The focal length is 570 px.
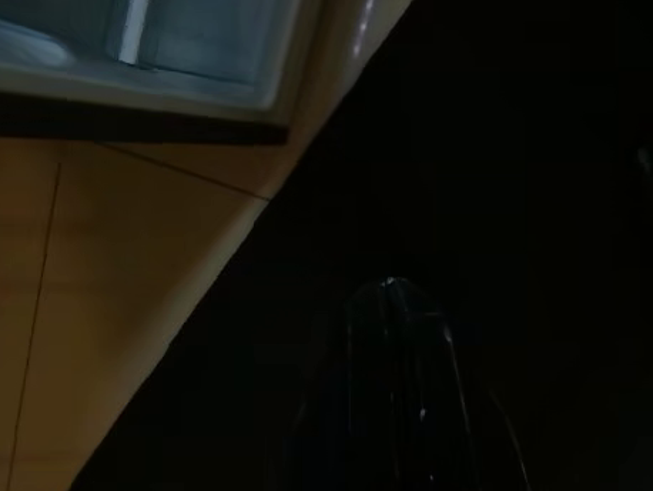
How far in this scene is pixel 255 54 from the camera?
492 mm

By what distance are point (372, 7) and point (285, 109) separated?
129mm

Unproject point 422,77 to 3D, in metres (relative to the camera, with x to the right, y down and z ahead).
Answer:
(0.094, -0.162, 0.540)

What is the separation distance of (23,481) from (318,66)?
0.749 meters

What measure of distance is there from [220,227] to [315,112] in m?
0.182

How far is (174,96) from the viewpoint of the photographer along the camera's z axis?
39.1 centimetres

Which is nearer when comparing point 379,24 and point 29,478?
point 379,24

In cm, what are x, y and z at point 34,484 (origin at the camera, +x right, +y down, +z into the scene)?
(-43.0, 35.3, 85.1)

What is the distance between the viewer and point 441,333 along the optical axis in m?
0.077

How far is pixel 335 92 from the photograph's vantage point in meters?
0.571

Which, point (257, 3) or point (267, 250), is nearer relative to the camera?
point (257, 3)

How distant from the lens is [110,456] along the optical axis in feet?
2.650

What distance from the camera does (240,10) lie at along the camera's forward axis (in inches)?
17.85

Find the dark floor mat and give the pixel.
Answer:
[486, 174]

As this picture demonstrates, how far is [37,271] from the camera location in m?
0.794

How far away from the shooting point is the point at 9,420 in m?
0.842

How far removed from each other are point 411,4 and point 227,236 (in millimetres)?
322
